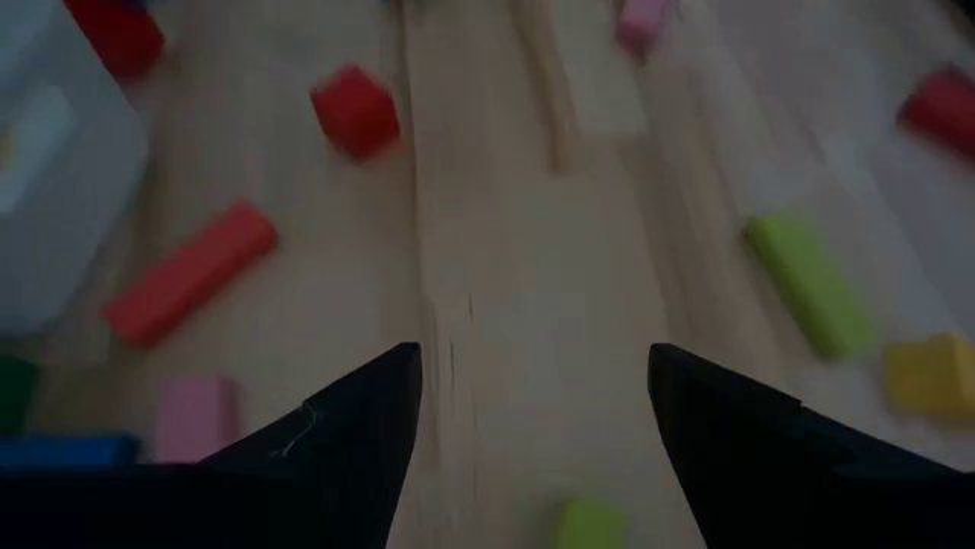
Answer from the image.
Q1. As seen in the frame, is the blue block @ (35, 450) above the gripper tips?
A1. no

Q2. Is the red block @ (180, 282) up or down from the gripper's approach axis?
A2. down

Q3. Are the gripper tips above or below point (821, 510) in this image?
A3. above

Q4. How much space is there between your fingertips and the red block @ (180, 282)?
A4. 0.18 m

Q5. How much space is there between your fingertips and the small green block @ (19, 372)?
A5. 0.22 m

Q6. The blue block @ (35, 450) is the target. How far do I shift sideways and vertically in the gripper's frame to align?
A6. left by 0.18 m; down by 0.07 m

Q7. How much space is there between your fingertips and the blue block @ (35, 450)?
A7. 0.20 m

